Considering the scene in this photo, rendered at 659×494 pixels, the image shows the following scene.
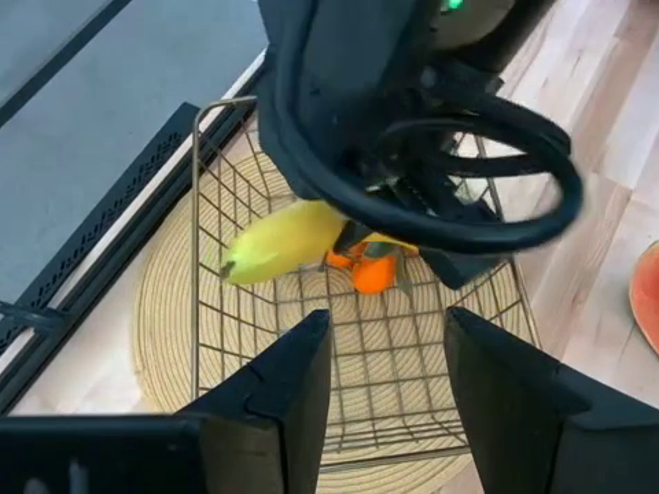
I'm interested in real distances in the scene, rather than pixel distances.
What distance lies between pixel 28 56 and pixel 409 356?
200.8 centimetres

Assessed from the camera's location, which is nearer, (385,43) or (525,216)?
(385,43)

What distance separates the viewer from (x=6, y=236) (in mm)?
1455

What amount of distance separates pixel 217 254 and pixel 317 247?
7.21 inches

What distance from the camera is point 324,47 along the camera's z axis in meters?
0.15

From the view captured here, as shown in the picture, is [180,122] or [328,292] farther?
[180,122]

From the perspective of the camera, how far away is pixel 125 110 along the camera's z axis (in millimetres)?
1607

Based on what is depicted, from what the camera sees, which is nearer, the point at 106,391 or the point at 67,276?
the point at 106,391

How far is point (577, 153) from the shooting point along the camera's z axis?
459 mm

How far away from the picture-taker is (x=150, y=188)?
0.48 meters

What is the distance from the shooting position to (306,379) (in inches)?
2.87

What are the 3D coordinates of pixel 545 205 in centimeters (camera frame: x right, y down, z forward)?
(21.9, -4.2, 44.0)

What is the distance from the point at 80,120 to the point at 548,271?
1688 mm

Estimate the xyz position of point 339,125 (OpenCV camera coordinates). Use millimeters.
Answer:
(4, -48, 175)

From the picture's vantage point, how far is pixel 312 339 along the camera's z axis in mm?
86

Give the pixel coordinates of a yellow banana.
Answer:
(287, 236)

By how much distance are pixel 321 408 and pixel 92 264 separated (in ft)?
1.39

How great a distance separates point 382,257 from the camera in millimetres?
366
